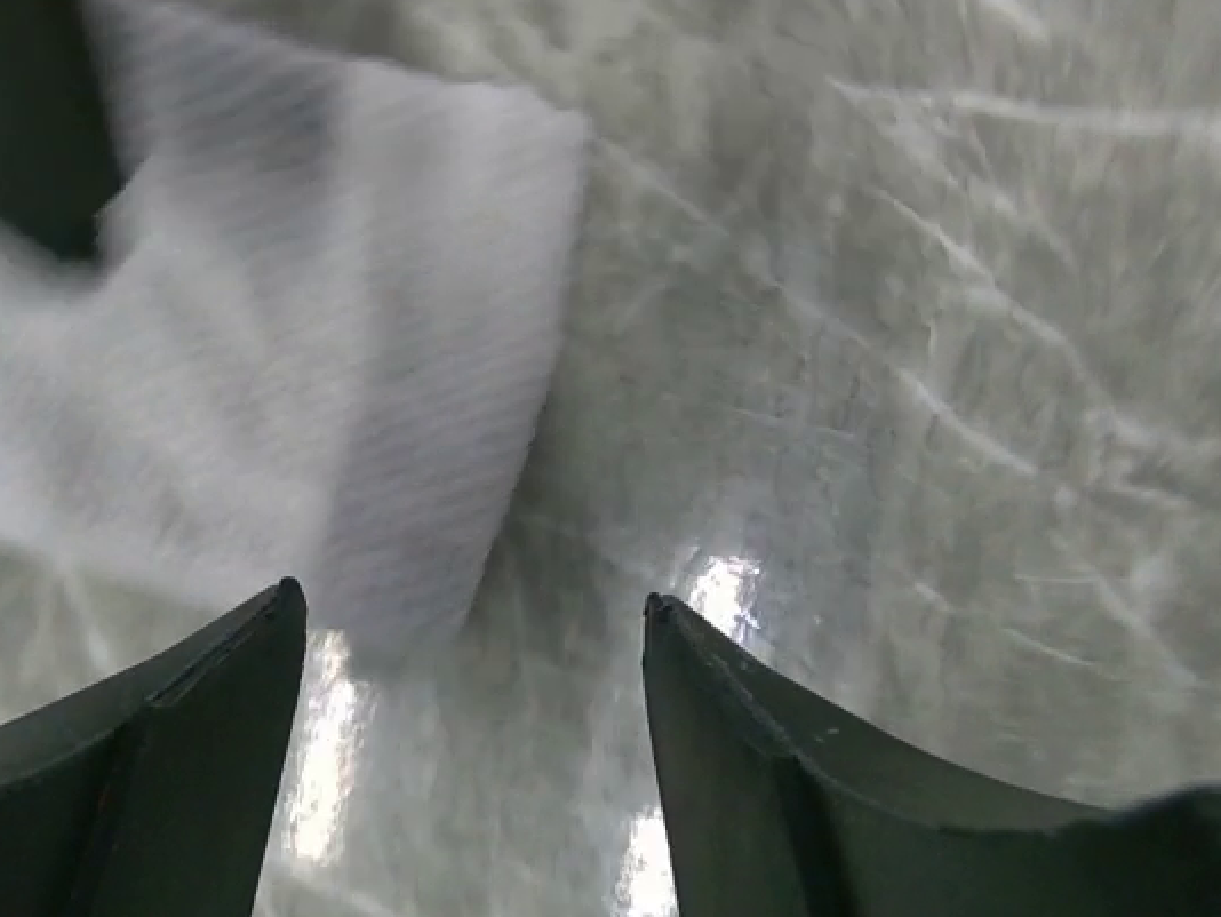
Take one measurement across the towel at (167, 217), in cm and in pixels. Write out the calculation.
True size: about 12.8 cm
Edge pixels: (81, 561), (218, 18)
Size in the image = sqrt((218 - 81)^2 + (561 - 18)^2) = 560 px
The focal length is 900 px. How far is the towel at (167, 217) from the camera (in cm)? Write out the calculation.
Distance from the camera = focal length * true size / size in the image = 900 * 12.8 / 560 = 20.6 cm
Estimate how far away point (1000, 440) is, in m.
0.206
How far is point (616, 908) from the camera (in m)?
0.215
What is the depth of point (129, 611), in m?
0.210
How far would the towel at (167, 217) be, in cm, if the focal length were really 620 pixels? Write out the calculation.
Distance from the camera = focal length * true size / size in the image = 620 * 12.8 / 560 = 14.2 cm
